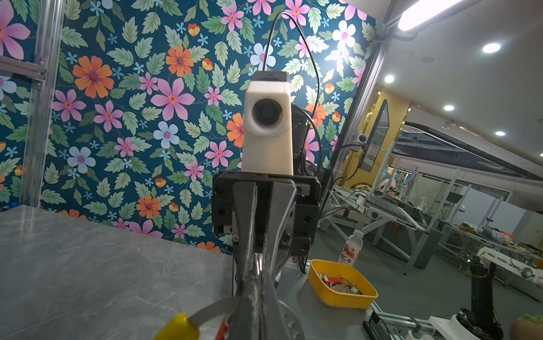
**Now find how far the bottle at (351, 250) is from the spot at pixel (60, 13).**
1307 millimeters

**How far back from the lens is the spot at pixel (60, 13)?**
569 millimeters

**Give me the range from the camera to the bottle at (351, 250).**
858 millimeters

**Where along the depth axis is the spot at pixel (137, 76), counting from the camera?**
633 millimeters

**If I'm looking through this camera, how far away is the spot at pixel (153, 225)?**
743 millimeters

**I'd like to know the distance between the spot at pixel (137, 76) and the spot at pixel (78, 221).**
489 millimeters

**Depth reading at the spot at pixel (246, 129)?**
156 millimeters

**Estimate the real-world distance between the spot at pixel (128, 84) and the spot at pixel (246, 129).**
688 millimeters

